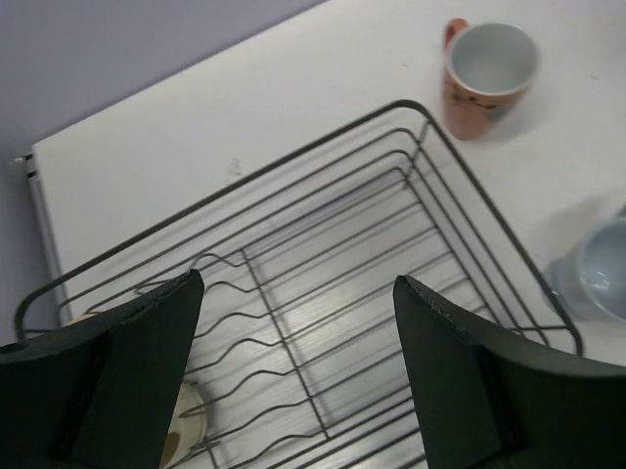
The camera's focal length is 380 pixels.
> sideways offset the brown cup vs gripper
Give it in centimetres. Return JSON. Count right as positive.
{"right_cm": 18.2}
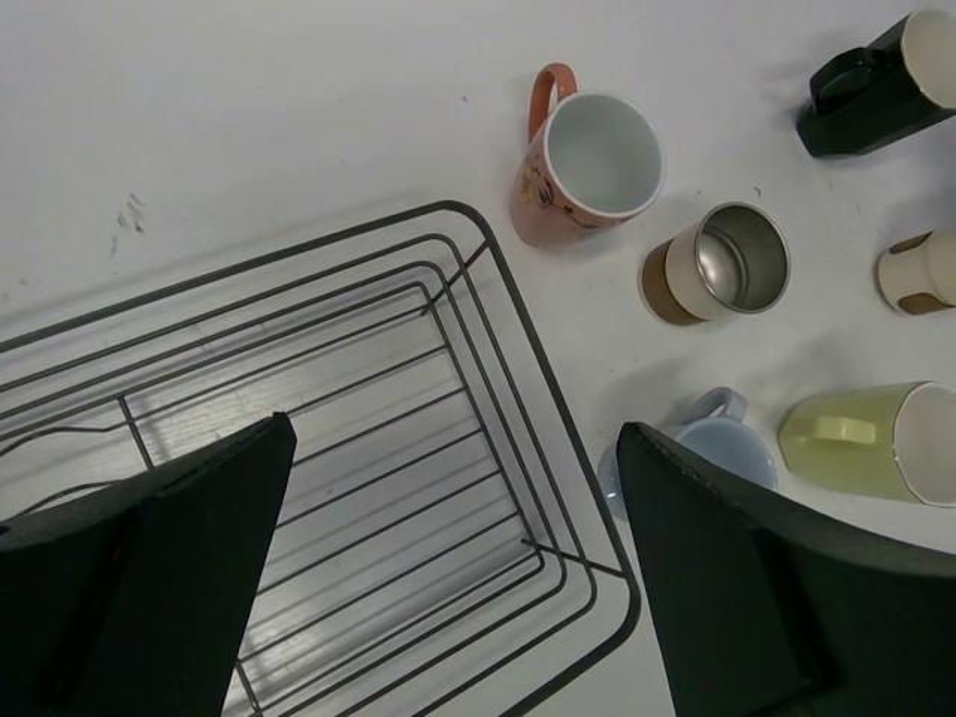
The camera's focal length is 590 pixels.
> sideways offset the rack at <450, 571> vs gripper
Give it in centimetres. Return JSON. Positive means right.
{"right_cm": -1.2}
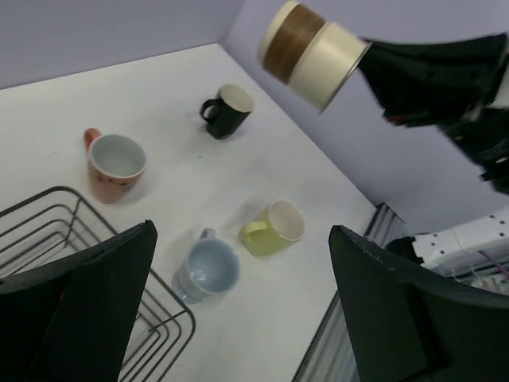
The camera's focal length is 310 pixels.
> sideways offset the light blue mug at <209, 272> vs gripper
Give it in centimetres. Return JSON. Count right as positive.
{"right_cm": -6.8}
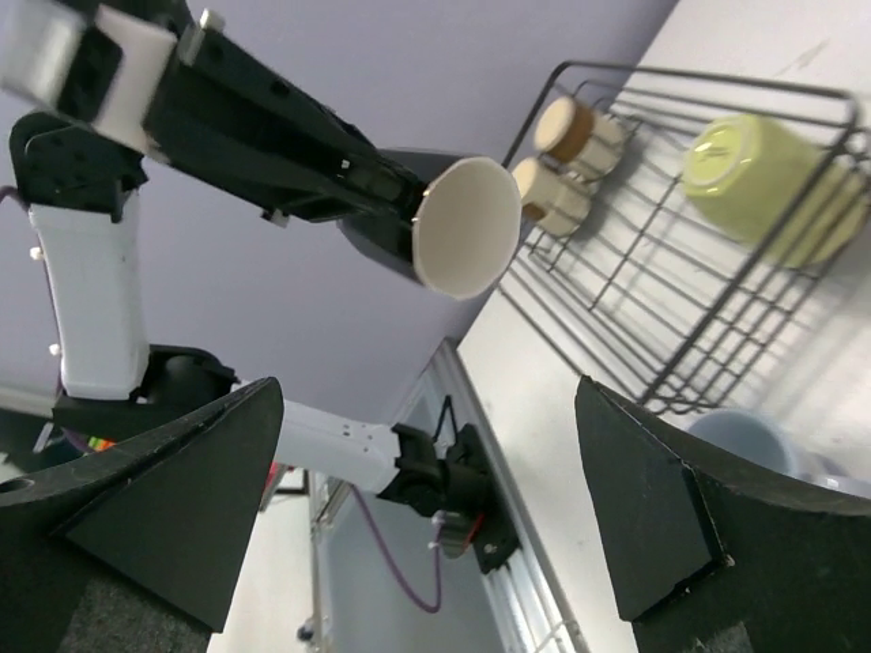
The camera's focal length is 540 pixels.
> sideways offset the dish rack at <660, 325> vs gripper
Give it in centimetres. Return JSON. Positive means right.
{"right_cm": 21.6}
